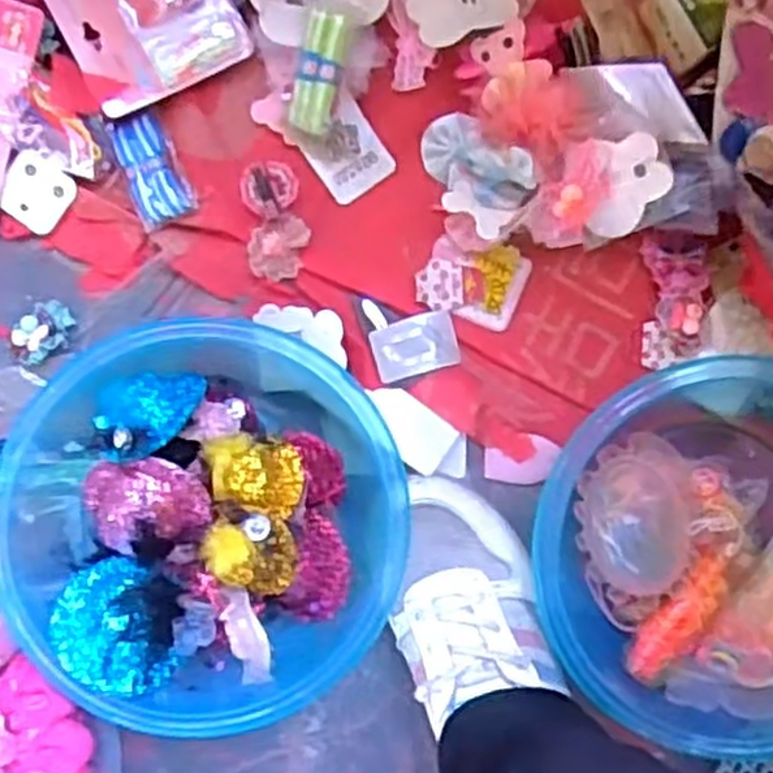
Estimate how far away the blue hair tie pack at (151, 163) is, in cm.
56.5
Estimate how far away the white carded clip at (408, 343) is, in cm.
58.1
